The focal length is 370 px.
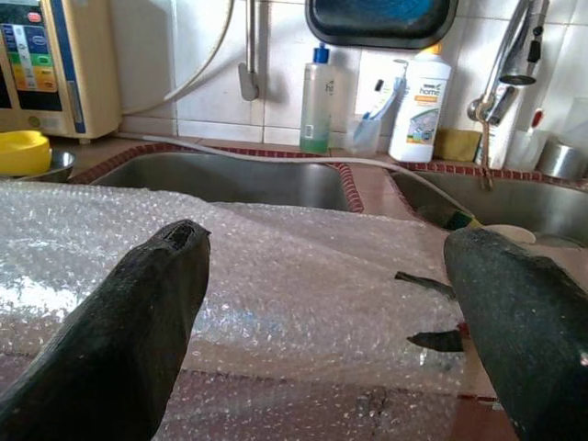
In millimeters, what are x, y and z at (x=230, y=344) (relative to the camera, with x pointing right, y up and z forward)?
(-48, -100, 280)

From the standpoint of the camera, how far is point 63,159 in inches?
20.25

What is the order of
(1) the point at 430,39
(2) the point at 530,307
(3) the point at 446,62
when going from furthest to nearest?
(3) the point at 446,62, (1) the point at 430,39, (2) the point at 530,307

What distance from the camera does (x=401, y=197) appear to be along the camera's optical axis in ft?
1.828

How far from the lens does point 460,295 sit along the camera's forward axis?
0.097m

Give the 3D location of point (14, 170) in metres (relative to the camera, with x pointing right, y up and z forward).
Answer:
(-0.345, 0.054, 0.452)

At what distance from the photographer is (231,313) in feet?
0.933

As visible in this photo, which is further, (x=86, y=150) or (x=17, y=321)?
(x=86, y=150)

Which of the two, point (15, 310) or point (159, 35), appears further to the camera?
point (159, 35)

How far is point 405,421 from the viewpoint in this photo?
12.26 inches

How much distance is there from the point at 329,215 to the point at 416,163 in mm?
401

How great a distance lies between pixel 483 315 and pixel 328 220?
31.3cm

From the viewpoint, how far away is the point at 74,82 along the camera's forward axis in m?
0.618

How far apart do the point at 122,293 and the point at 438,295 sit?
293 mm

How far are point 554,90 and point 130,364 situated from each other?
918mm

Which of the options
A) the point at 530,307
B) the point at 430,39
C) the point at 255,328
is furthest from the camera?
the point at 430,39

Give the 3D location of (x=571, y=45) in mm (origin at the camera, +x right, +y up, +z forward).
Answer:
(535, 324, 703)

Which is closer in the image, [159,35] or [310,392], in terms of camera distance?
[310,392]

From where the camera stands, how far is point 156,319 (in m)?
0.066

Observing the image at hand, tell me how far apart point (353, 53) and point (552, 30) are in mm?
375

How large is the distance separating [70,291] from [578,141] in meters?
0.863

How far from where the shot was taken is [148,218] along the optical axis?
1.192 ft

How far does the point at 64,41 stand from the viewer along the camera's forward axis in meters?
0.594
